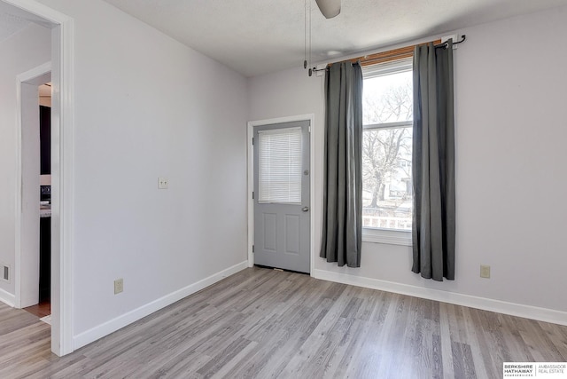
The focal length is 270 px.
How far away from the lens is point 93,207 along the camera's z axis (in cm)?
217

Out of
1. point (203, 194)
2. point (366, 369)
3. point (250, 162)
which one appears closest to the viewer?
point (366, 369)

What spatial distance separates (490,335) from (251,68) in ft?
12.5

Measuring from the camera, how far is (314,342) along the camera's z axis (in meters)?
2.16

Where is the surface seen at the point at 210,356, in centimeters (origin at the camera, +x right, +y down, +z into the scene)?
(-53, 121, 199)

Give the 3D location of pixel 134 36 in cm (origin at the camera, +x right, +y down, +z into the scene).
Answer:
(-135, -138, 247)

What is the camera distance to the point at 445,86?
9.05 ft

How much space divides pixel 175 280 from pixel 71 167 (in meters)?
1.50

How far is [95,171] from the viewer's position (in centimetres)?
218

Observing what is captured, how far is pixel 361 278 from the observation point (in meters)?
3.30

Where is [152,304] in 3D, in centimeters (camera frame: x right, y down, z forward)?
(-127, 112, 266)

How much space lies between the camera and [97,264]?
2.20 m

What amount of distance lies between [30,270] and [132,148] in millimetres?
1673

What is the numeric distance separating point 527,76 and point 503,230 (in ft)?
4.68

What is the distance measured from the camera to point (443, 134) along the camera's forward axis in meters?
2.78

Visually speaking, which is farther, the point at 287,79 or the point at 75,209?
the point at 287,79

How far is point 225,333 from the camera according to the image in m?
2.29

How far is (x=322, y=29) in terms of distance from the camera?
8.90 feet

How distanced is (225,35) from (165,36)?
0.60 metres

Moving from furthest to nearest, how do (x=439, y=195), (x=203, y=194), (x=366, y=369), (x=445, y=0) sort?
(x=203, y=194)
(x=439, y=195)
(x=445, y=0)
(x=366, y=369)

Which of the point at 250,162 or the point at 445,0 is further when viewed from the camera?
the point at 250,162

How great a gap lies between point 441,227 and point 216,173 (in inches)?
103

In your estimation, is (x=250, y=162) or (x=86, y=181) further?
(x=250, y=162)
